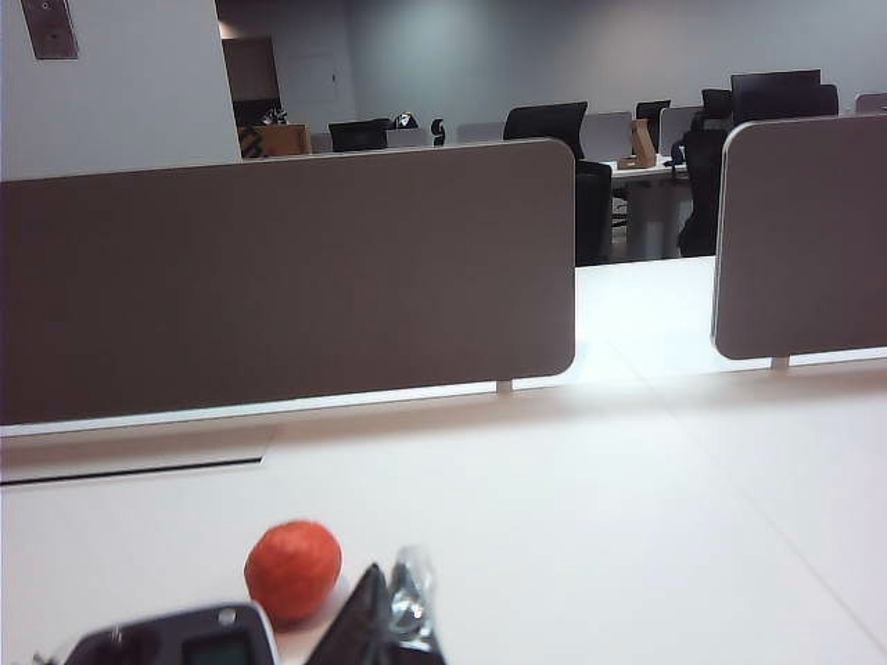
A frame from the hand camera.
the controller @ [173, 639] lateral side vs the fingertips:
Left.
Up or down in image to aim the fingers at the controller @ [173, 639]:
Down.
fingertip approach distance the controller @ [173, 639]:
20 cm.
